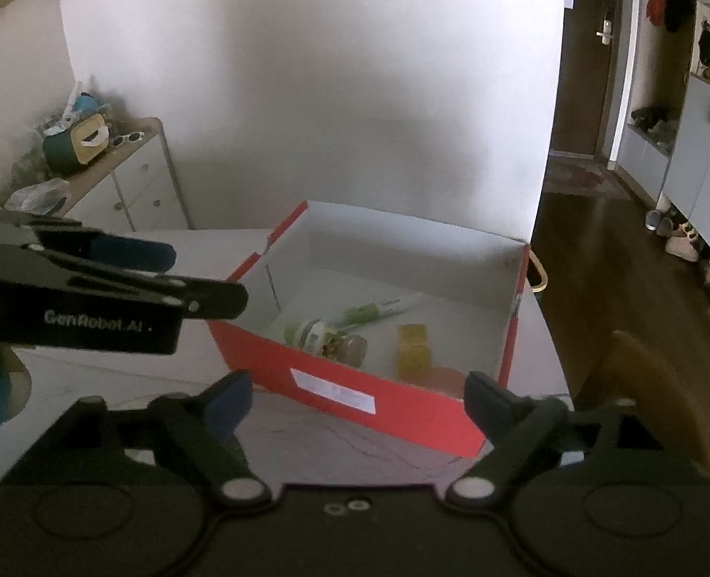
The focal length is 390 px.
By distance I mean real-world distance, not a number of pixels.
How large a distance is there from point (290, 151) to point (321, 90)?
0.224m

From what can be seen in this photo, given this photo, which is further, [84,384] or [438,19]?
[438,19]

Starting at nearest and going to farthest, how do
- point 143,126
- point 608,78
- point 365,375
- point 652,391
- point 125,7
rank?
1. point 365,375
2. point 652,391
3. point 125,7
4. point 143,126
5. point 608,78

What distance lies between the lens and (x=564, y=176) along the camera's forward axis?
7.384 feet

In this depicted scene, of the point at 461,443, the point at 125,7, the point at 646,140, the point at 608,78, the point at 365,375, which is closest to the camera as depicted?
the point at 365,375

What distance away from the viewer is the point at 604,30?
1.807m

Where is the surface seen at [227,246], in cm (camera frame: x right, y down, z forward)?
(-20.2, -6.6, 59.5)

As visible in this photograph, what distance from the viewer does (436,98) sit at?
1007 millimetres

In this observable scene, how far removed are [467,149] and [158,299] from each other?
114.8 cm

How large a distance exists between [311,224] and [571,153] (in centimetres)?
279.2

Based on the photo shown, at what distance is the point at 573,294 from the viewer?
1497 mm

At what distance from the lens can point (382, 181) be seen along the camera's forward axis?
120.8 cm

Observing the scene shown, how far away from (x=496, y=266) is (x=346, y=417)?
22.7 cm

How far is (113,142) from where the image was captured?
1014 mm

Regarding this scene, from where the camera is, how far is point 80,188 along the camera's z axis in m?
0.818

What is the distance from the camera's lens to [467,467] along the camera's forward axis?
314 millimetres

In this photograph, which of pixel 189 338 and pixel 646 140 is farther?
pixel 646 140

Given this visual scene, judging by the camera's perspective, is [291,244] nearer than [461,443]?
No

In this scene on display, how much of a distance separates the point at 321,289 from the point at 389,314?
3.86 inches

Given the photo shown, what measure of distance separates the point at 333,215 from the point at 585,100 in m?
2.714

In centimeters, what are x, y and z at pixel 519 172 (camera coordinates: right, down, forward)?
(52.5, -37.1, 113.1)

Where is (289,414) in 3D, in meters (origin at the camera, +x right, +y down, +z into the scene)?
(-0.066, 0.125, 0.370)

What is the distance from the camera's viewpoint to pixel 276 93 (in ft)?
3.393
